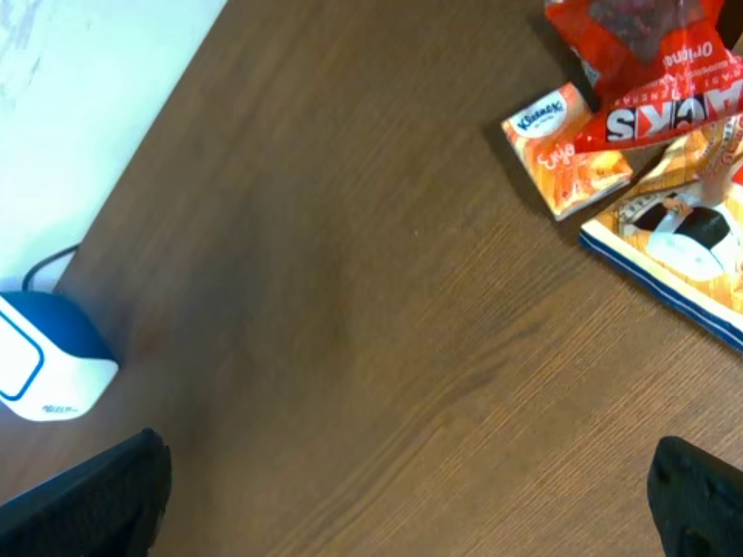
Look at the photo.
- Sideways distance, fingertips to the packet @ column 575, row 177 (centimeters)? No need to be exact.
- right: 10 centimeters
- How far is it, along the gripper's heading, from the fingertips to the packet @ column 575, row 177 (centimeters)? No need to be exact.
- 24 centimeters
